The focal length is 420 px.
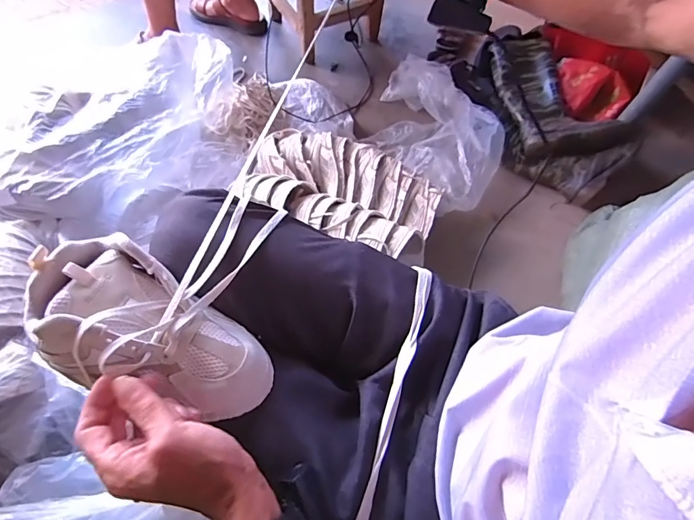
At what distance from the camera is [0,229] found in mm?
850

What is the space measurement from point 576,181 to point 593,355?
96.5cm

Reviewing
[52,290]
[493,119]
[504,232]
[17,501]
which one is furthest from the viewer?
[493,119]

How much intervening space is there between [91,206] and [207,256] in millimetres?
803

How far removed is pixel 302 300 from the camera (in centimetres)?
41.4

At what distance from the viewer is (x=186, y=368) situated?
1.144 feet

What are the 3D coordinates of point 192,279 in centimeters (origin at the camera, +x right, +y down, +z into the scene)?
(-14.4, 1.8, 38.1)

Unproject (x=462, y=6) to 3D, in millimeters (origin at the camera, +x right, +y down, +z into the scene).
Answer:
(130, -290, 496)

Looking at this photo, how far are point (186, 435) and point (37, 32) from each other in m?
1.671

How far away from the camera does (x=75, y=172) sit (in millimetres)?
940

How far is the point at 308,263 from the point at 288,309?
50mm

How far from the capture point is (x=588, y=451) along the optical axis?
261mm

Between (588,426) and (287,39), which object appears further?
(287,39)

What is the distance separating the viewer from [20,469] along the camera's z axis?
2.217 feet

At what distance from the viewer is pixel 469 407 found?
345mm

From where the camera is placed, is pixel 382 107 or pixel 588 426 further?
pixel 382 107

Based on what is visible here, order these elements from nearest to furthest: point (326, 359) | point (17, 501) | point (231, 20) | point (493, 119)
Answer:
point (326, 359)
point (17, 501)
point (493, 119)
point (231, 20)

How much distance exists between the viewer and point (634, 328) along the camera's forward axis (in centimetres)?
25.7

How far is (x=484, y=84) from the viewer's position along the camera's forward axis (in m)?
1.277

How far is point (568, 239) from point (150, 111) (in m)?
1.056

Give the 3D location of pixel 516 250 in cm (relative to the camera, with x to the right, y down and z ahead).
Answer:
(39.6, -2.3, 103.9)

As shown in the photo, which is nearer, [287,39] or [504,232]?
[504,232]

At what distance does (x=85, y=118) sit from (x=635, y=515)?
3.722 ft
